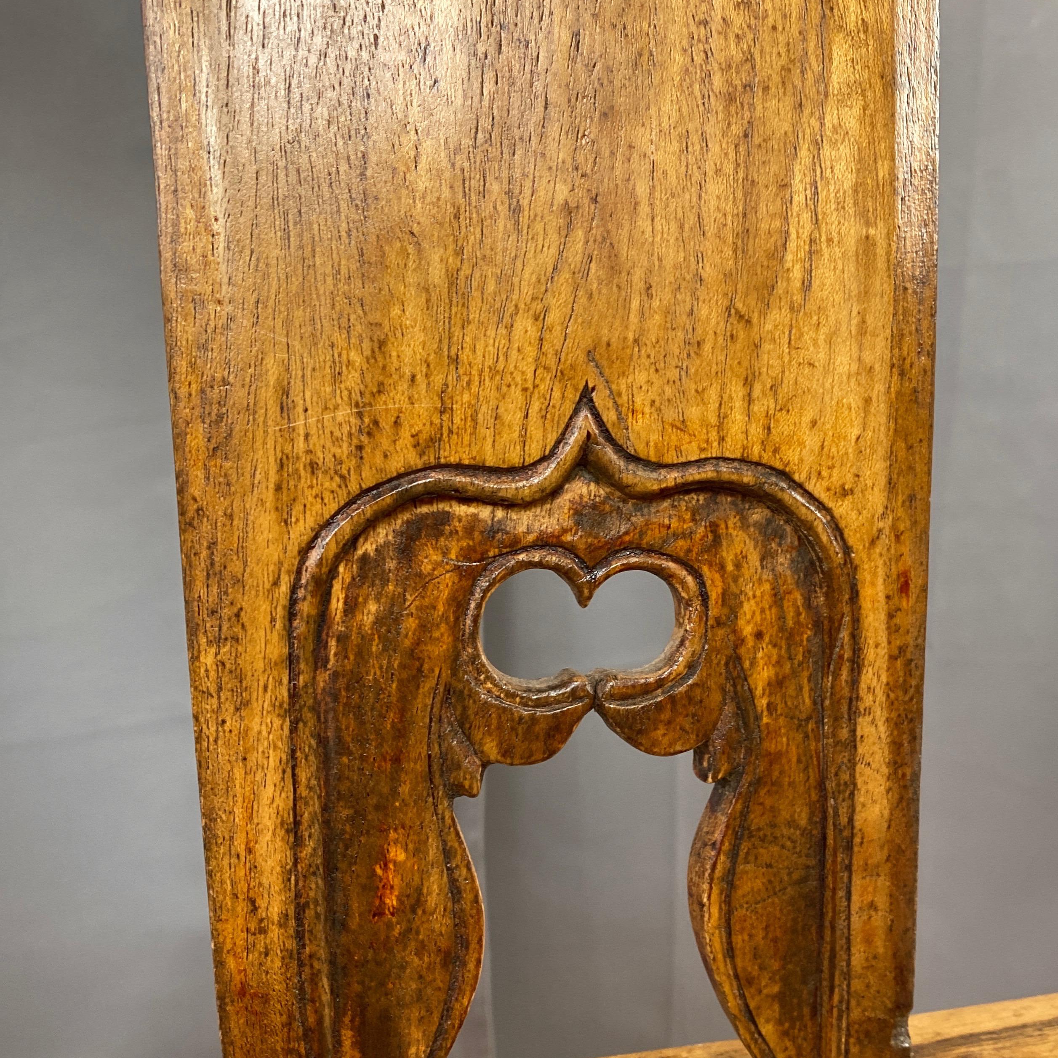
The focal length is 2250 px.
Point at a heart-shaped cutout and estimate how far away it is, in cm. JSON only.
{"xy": [576, 623], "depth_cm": 49.7}
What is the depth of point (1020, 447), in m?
0.506
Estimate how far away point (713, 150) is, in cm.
32.2
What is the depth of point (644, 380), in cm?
32.4
